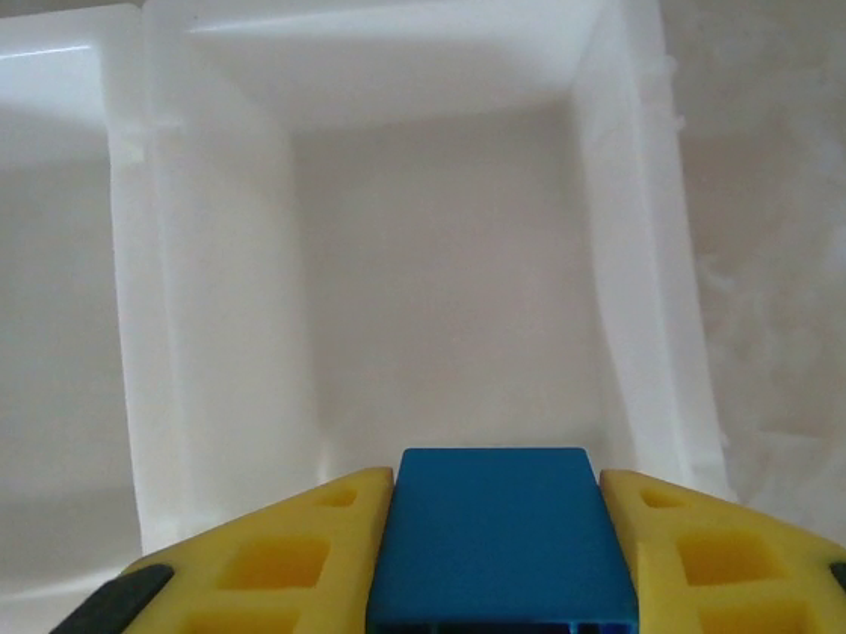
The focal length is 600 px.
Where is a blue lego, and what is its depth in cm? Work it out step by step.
Location: (496, 513)
Edge pixels: (384, 541), (617, 541)
Apparent size = 617 - 384 = 233 px
Real size: about 2.8 cm
Distance = focal length * real size / apparent size = 600 * 2.8 / 233 = 7.2 cm
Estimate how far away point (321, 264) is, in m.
0.211
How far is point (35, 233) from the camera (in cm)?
21.2
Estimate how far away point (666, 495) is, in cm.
7.9
